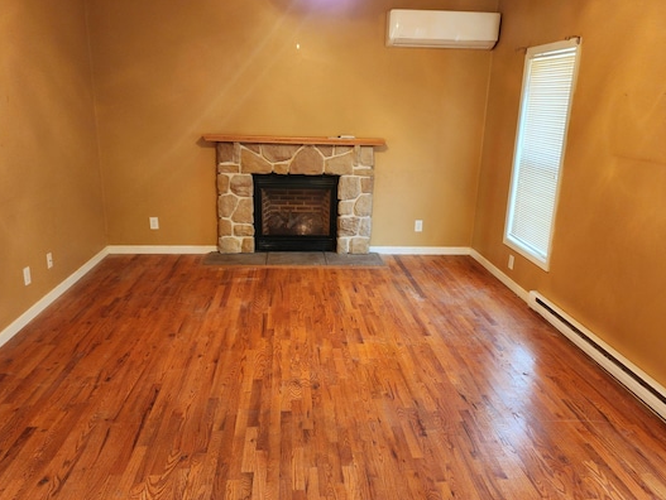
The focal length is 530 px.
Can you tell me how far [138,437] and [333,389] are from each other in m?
1.00

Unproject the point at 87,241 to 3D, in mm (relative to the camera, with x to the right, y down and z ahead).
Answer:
(-2195, -73, 4710)

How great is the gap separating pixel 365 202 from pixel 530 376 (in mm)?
2649

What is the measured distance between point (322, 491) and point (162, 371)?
4.33 feet

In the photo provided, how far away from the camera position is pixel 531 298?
4079mm

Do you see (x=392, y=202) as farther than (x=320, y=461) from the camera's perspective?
Yes

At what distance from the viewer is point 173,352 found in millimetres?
3215

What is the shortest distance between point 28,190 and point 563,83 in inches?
149

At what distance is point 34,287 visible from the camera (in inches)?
146

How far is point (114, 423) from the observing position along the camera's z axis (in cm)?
249

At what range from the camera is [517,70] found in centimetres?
449

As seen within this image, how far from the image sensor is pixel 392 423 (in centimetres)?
255

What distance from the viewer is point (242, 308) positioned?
3.92 meters

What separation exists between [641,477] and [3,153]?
383 centimetres

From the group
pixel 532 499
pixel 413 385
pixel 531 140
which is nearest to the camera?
pixel 532 499

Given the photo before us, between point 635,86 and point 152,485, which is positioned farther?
point 635,86

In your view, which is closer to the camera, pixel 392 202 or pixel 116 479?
pixel 116 479

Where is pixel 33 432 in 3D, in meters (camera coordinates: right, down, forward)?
(-1.37, 0.84, 2.40)

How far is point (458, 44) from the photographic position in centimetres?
491

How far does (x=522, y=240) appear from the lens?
4.46m

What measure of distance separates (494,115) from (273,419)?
3688mm

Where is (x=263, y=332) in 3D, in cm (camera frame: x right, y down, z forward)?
(-47, 56, 352)

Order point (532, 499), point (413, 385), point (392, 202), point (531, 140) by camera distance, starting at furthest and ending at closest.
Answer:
1. point (392, 202)
2. point (531, 140)
3. point (413, 385)
4. point (532, 499)
